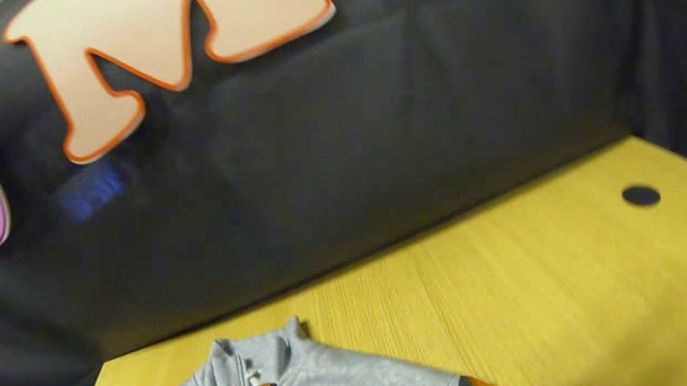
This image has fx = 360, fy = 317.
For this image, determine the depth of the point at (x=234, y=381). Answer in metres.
Approx. 0.337 metres.
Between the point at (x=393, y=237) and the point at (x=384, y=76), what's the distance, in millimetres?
Approx. 242 millimetres.
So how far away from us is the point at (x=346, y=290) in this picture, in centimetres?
Approx. 45.2 centimetres.
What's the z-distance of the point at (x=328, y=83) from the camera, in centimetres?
Approx. 39.2 centimetres.
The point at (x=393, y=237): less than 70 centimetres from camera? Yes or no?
Yes.
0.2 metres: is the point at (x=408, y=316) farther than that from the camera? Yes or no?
Yes.
